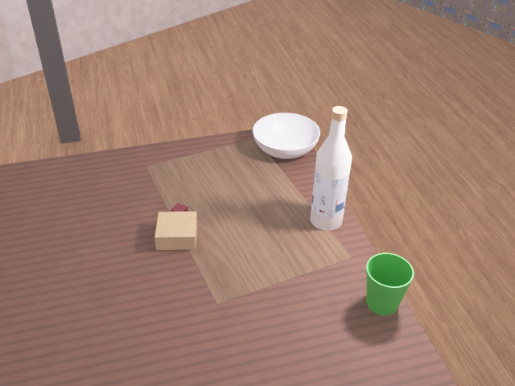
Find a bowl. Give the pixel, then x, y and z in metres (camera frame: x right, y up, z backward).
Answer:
[286, 134], at (0.080, 0.164, -1.630)

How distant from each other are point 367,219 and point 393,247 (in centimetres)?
18.8

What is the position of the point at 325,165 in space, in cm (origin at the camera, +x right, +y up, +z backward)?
(14.4, 5.9, -123.4)

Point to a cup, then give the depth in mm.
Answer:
(387, 275), 1181 mm

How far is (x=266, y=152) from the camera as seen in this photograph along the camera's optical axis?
1527 mm

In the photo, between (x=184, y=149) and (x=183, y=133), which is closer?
(x=184, y=149)

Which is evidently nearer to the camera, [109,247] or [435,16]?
[109,247]

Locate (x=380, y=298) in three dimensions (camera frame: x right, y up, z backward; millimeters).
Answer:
(237, -204, -1122)

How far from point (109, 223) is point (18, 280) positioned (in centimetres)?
23.5

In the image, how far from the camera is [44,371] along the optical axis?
1.050 meters

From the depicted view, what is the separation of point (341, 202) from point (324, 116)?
1.949 m

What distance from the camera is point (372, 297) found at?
1.139m

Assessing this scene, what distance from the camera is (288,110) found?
10.600ft

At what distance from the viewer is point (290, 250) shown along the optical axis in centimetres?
129.4

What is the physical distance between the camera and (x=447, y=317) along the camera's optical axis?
214.0 centimetres

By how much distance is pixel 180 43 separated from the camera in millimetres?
3862

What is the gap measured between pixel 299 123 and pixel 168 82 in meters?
1.993

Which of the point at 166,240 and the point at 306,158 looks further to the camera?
the point at 306,158

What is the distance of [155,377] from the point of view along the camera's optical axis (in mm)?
1044
